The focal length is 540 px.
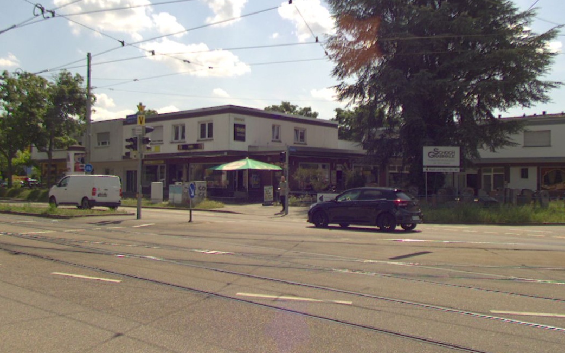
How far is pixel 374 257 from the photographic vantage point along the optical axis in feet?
37.9

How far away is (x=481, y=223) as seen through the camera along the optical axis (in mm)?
24437

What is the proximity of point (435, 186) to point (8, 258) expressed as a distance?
3071 cm

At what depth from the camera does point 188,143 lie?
42.5 metres

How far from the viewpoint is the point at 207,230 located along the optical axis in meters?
17.9

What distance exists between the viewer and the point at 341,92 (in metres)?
39.4

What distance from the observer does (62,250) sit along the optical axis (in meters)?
12.0

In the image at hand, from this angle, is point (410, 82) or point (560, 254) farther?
point (410, 82)

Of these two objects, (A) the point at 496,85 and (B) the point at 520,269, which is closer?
(B) the point at 520,269

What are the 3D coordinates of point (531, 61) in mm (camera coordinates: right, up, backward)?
(15434, 6987, -34142)

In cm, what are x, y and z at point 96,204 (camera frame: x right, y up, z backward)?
(-941, -139, -2703)

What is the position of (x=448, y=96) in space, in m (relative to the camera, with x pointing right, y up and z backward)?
(10.12, 4.74, -33.52)

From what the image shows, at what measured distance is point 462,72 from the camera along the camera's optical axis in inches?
1301

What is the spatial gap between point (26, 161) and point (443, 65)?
44047 millimetres

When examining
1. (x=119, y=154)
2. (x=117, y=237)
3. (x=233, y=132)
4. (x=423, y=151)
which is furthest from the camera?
(x=119, y=154)

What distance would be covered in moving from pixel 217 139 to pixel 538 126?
27090mm

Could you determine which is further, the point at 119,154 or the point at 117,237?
the point at 119,154

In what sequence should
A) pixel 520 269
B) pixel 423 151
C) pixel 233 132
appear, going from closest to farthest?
pixel 520 269 → pixel 423 151 → pixel 233 132

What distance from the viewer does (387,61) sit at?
115ft

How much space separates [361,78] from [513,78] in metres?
10.7

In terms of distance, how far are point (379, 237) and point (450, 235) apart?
314 cm

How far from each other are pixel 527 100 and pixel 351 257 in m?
26.7

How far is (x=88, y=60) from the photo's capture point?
3967 cm
